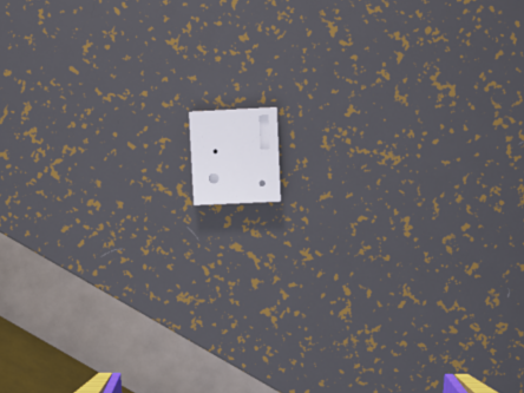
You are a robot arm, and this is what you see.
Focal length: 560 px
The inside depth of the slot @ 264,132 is 0.3 centimeters.
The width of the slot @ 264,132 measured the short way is 0.7 centimeters.
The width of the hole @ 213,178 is 0.8 centimeters.
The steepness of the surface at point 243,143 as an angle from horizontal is 0 degrees.
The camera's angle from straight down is 2 degrees.
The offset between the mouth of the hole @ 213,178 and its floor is 0.4 centimeters.
